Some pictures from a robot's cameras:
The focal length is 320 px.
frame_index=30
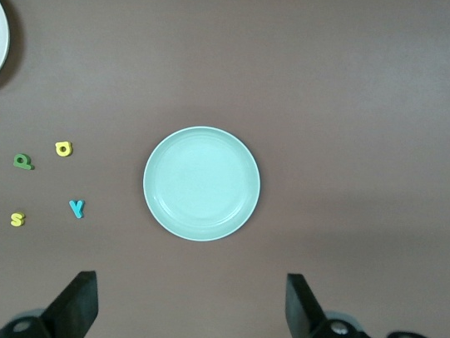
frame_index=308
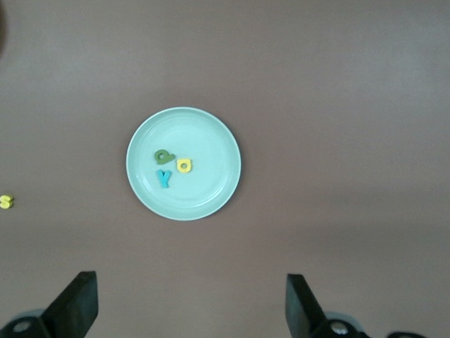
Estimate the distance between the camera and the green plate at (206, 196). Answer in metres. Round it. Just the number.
0.59
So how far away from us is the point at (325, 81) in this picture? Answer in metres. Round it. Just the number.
0.56
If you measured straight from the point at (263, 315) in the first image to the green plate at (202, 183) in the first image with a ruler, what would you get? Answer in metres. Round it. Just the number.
0.28
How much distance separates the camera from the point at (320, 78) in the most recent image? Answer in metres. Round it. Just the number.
0.56
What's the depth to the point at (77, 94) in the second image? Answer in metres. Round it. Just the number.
0.56
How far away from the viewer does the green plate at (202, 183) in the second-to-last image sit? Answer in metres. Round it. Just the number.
0.57
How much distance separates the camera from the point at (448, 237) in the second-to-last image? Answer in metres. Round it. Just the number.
0.59
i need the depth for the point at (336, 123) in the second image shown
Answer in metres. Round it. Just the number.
0.57
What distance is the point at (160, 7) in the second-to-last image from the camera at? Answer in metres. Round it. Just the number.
0.53
